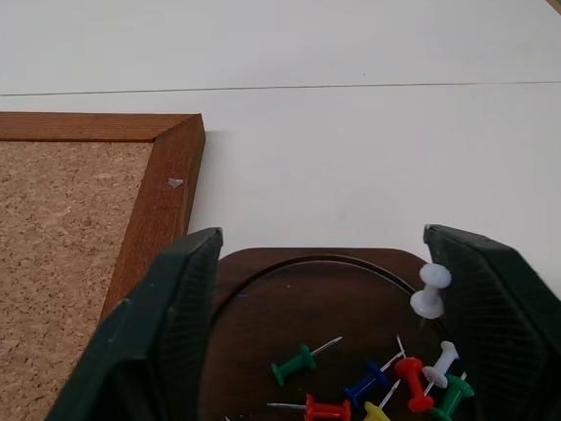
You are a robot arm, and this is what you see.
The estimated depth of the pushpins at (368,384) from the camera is 0.13 m.
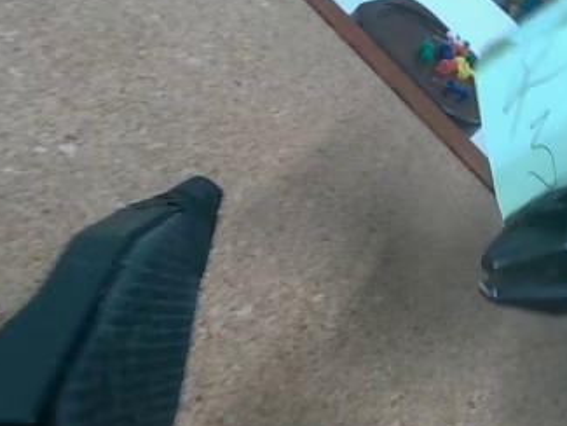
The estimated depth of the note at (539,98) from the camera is 0.18 m.
